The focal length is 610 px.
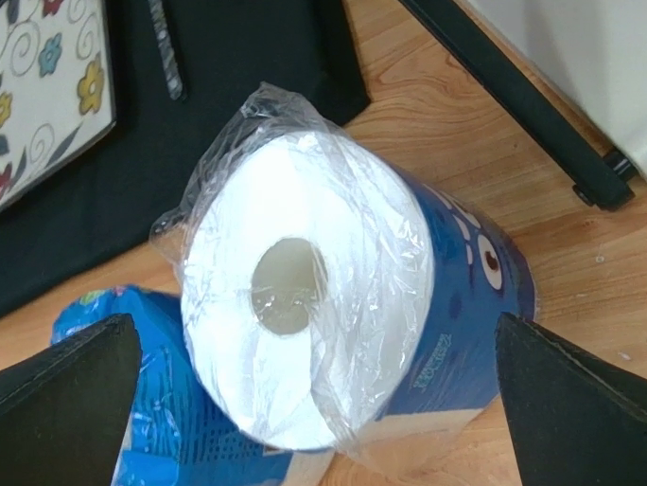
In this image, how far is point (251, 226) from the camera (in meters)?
0.225

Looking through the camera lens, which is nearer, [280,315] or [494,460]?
[280,315]

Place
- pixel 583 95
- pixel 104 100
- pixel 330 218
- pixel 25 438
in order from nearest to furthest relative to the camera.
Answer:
1. pixel 25 438
2. pixel 330 218
3. pixel 583 95
4. pixel 104 100

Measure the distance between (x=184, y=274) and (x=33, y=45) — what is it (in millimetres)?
404

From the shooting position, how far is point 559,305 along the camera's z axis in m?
0.256

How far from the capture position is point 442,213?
20.3 cm

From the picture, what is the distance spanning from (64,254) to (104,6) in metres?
0.188

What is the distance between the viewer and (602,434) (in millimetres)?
91

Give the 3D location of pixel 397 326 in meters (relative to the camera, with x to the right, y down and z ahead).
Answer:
(0.022, 0.025, 0.182)

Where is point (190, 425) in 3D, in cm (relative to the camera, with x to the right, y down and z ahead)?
(-5.0, 6.9, 22.5)

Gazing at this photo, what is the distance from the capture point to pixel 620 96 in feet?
0.764

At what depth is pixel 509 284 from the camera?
233 millimetres

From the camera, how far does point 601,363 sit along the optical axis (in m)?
0.110

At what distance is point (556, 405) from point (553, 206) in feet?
0.569

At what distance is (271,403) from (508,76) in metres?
0.142

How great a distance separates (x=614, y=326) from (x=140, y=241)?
302 millimetres

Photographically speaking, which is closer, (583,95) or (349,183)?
(349,183)

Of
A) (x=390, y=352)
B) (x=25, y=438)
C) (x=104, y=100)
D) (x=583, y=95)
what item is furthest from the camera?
(x=104, y=100)

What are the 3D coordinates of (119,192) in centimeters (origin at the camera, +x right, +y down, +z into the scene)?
(-14.5, -3.5, 43.2)

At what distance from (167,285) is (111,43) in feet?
0.679

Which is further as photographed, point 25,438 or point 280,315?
point 280,315

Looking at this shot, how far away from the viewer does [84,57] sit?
1.578 ft

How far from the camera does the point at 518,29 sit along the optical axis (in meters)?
0.263
